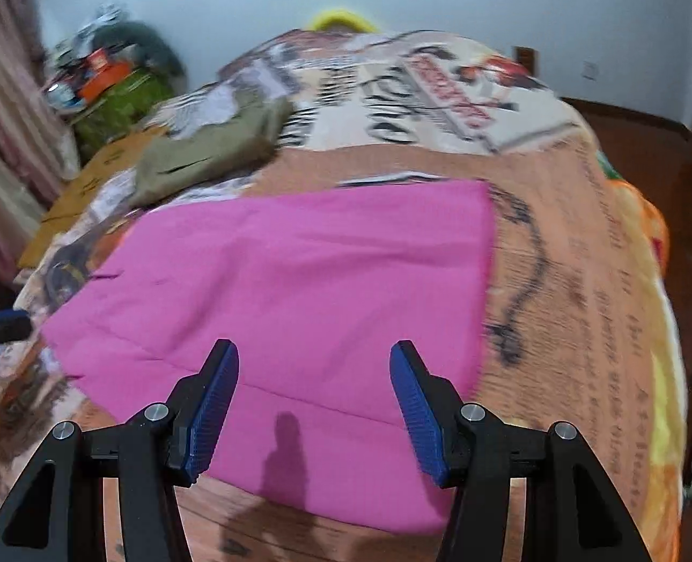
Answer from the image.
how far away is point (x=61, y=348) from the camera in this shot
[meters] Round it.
About 0.20 meters from the camera.
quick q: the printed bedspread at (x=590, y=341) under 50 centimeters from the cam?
yes
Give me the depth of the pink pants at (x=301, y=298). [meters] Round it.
Depth: 0.21 meters.
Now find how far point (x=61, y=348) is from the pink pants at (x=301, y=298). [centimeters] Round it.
Around 21 centimeters.
